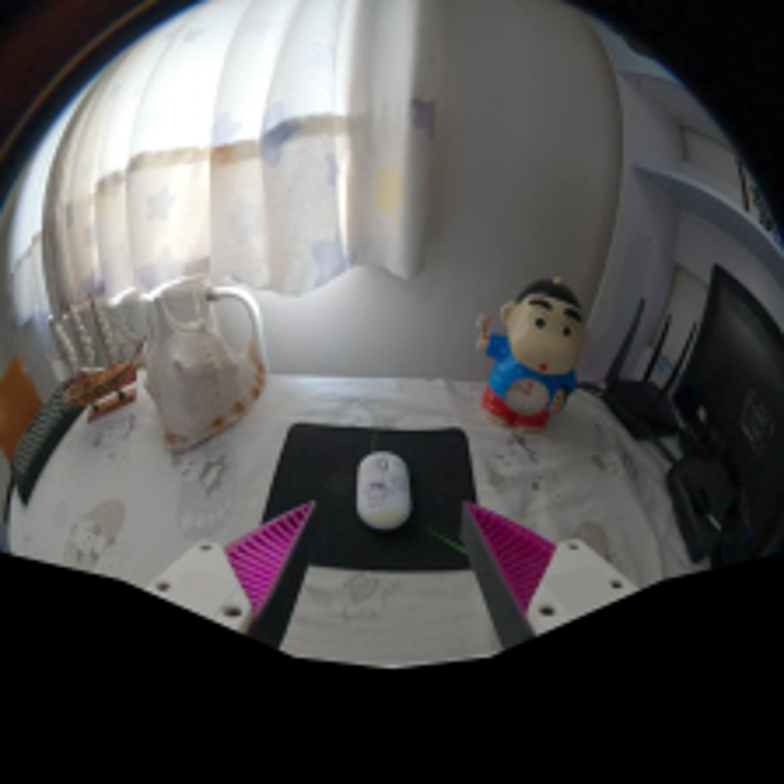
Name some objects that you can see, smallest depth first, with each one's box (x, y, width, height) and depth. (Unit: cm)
- white computer mouse: [357, 452, 56, 80], 32.0 cm
- white pitcher: [147, 280, 119, 172], 33.8 cm
- black mouse pad: [262, 424, 214, 146], 37.2 cm
- cartoon boy figurine: [476, 276, 112, 154], 39.2 cm

